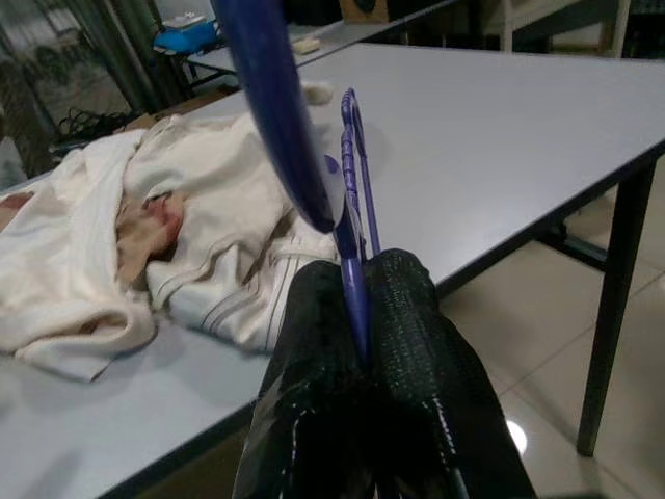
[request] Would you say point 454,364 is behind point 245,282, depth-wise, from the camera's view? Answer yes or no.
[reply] No.
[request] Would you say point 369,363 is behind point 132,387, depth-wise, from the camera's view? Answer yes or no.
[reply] No.
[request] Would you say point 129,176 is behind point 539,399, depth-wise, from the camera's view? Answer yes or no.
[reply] No.
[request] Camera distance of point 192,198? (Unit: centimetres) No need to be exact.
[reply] 34
